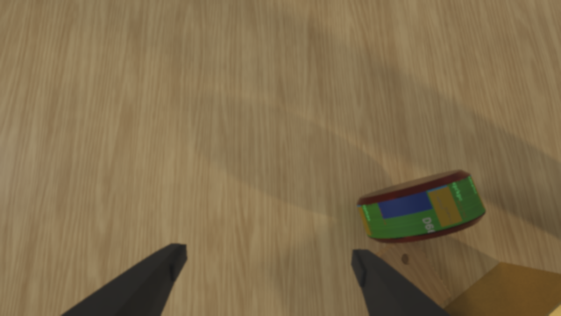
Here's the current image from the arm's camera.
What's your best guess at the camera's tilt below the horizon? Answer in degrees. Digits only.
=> 77
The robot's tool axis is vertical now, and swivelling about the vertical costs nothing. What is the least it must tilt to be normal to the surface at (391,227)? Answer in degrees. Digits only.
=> 58
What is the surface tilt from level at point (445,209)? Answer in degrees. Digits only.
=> 10
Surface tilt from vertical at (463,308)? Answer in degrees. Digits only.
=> 0
